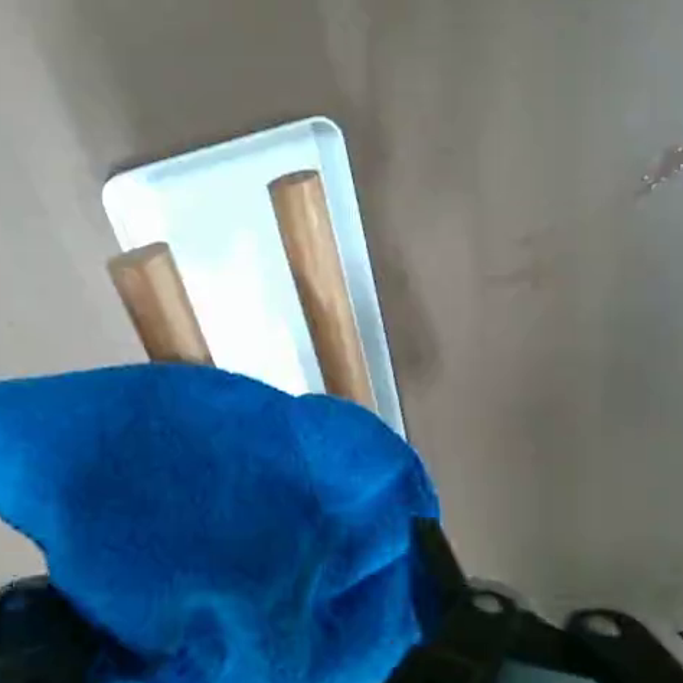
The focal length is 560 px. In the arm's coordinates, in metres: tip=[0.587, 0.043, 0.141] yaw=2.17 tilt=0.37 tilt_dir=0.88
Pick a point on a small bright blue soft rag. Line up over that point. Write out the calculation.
Small bright blue soft rag: at (219, 516)
Where the gripper would land: (274, 533)
Gap right in the picture: about -0.012 m
Gap up in the picture: about 0.028 m
Picture right, in the arm's axes = (cos(yaw), sin(yaw)) = (cos(2.17), sin(2.17)) = (-0.564, 0.826)
Picture up, in the arm's axes = (-sin(yaw), cos(yaw)) = (-0.826, -0.564)
Move = gap right * picture right + gap up * picture up = -0.012 * (-0.564, 0.826) + 0.028 * (-0.826, -0.564) = (-0.016, -0.026) m
Target = tip + move = (0.587, 0.043) + (-0.016, -0.026) = (0.571, 0.017) m
Length of the move = sqrt((-0.016)^2 + (-0.026)^2) = 0.031 m
Lined up before moving (within 0.02 m)? 0.031 >= 0.02, so no
